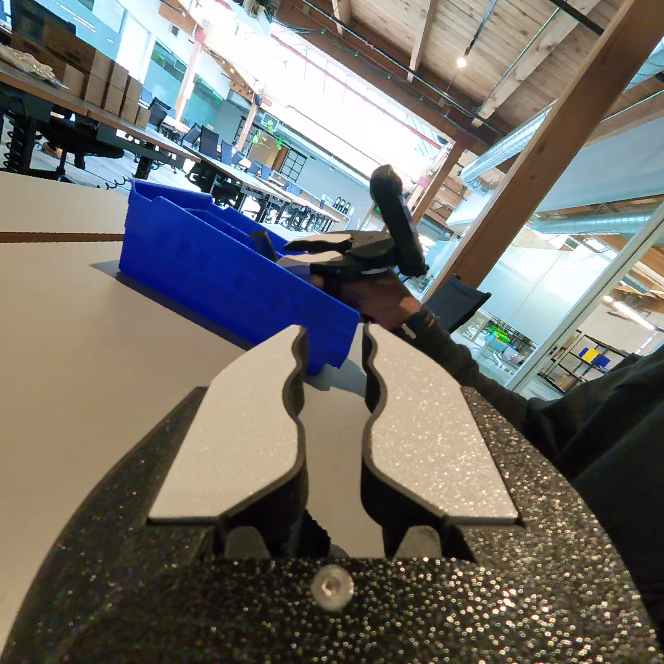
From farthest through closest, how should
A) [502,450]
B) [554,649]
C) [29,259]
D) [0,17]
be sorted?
[0,17], [29,259], [502,450], [554,649]

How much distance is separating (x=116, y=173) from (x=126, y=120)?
5.151 ft

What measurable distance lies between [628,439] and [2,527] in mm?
436

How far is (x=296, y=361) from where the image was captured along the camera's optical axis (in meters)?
0.106

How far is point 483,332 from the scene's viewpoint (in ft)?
15.957

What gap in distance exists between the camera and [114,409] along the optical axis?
0.225m

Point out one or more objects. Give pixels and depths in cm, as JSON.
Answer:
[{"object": "bench", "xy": [41, 348], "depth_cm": 24.0}]

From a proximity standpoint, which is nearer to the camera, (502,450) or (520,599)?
(520,599)

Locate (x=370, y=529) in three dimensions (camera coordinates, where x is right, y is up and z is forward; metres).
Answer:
(0.030, -0.152, 0.246)

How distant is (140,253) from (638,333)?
5568 mm

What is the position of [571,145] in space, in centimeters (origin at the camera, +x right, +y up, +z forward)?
(105.5, 80.5, 155.2)

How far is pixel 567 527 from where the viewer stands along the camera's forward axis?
2.33 inches

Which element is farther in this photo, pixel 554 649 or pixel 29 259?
pixel 29 259

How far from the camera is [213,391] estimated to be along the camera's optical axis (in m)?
0.092

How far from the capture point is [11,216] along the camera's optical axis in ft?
1.256

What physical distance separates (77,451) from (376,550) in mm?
202

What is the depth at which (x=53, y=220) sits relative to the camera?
1.412 ft

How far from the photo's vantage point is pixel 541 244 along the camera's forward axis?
4545mm
